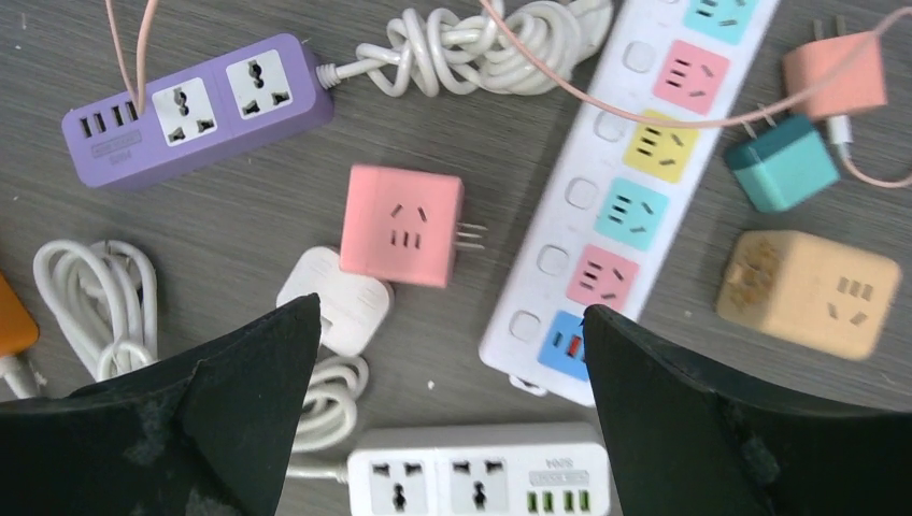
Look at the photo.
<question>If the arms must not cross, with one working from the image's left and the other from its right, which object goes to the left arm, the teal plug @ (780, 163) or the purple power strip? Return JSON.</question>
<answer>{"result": "the purple power strip"}</answer>
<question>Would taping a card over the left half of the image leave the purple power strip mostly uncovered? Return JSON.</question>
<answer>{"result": "no"}</answer>
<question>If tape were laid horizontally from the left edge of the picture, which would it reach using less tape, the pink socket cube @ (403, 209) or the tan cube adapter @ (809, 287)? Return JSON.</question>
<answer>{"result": "the pink socket cube"}</answer>
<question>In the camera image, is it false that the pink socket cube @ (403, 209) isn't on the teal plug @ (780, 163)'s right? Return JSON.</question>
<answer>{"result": "no"}</answer>
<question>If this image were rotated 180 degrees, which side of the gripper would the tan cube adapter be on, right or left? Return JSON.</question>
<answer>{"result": "left"}</answer>
